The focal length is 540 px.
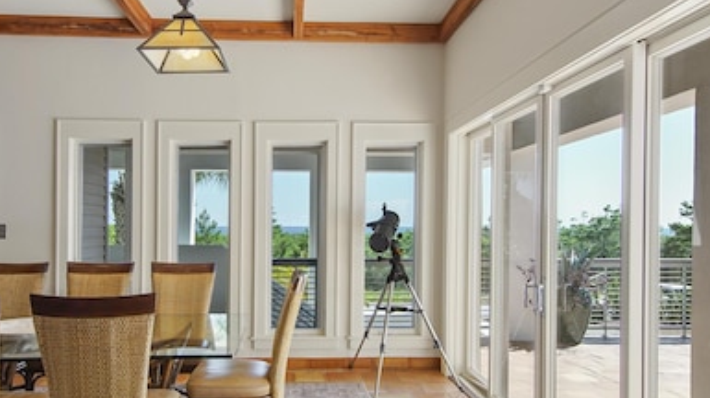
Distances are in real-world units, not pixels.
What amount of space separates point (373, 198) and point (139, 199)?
1.96 m

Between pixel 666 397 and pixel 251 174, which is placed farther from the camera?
pixel 251 174

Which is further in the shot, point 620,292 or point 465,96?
point 465,96

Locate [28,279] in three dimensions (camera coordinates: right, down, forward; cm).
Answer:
(-211, 52, 338)

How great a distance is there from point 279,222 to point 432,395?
1858mm

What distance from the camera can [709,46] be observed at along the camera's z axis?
193cm

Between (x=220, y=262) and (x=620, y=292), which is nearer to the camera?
(x=620, y=292)

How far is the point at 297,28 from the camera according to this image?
4.27 m

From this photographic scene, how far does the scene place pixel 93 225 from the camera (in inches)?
179

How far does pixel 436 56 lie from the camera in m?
4.63

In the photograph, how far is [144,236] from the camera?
14.3ft

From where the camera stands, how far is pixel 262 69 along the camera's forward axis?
4.50 meters

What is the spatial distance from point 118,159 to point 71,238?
2.53 ft

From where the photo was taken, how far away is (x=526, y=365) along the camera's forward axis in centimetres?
331

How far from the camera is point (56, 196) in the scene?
4311 millimetres

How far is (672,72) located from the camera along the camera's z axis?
2120 millimetres

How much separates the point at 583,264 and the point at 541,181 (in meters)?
0.52

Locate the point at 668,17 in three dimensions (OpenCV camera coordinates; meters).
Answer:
(1.07, -0.62, 1.93)

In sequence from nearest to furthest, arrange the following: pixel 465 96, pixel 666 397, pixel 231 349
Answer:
pixel 666 397, pixel 231 349, pixel 465 96

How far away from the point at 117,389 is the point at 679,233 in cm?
213

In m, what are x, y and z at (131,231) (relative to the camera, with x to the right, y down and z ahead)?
(-1.84, 0.26, 4.37)

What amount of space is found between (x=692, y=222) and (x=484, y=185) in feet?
6.97

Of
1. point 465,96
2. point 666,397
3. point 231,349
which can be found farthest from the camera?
point 465,96
